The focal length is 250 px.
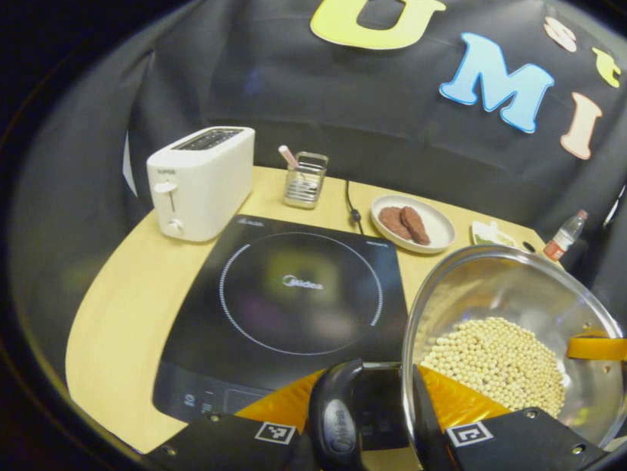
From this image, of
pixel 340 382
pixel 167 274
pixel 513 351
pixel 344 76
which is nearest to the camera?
pixel 340 382

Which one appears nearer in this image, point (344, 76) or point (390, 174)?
point (344, 76)

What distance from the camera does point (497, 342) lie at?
172mm

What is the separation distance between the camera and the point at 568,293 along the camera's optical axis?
15.5cm

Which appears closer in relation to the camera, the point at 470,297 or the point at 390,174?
the point at 470,297

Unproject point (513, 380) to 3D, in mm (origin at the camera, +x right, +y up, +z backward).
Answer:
(182, -161, -133)

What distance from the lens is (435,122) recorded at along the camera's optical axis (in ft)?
1.368

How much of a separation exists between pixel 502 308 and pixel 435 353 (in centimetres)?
10.7

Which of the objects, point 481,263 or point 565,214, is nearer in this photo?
point 481,263

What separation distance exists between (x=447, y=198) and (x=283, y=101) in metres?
0.464

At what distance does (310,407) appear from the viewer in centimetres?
8.2

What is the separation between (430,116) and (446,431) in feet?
1.797

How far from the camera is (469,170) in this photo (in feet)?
1.549

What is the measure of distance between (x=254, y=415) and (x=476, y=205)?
2.182 ft

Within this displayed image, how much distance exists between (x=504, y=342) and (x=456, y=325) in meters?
0.066

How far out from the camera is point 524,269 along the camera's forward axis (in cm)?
18.2

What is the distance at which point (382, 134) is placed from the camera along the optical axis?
458 millimetres

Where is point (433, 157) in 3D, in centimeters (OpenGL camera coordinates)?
(25.5, 20.6, -47.1)

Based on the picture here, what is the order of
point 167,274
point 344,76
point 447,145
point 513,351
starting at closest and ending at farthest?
point 513,351 < point 167,274 < point 344,76 < point 447,145

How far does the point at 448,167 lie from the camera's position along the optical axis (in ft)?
1.571

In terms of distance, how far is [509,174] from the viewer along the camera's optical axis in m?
0.450

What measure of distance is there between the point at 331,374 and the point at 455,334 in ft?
0.502

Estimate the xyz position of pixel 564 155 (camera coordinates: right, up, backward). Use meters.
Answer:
(0.651, 0.281, -0.358)
